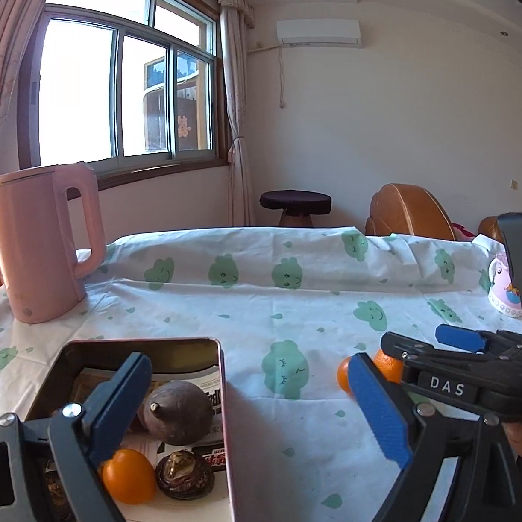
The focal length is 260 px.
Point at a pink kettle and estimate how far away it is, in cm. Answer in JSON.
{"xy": [42, 271], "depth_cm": 27.7}
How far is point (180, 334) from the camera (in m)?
0.280
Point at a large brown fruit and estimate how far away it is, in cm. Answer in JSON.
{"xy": [178, 410], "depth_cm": 14.7}
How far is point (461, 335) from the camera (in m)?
0.172
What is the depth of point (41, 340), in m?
0.254
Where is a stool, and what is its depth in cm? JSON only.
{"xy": [299, 204], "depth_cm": 191.5}
